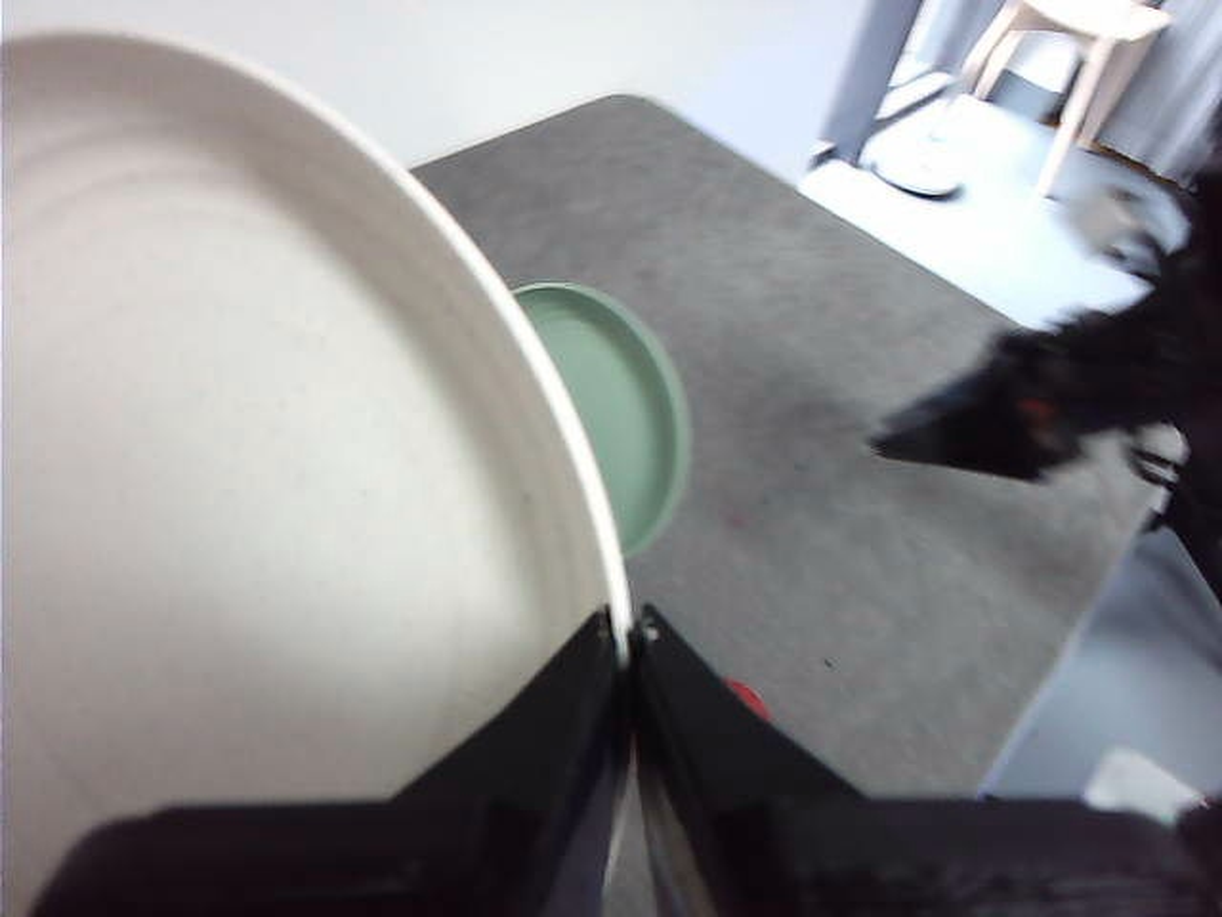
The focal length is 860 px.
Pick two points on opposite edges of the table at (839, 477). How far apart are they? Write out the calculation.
Physical span ≈ 78.0 cm
Edge pixels: (469, 149), (1052, 665)
Span in the image = sqrt((1052 - 469)^2 + (665 - 149)^2) = 779 px
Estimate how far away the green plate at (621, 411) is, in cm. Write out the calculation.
Physical span ≈ 16.2 cm
Edge pixels: (574, 284), (671, 512)
Span in the image = sqrt((671 - 574)^2 + (512 - 284)^2) = 248 px
Distance from the camera = focal length * physical span / span in the image = 860 * 16.2 / 248 = 56.2 cm
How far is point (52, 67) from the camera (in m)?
0.147
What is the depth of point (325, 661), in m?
0.162
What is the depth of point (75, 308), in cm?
16.2
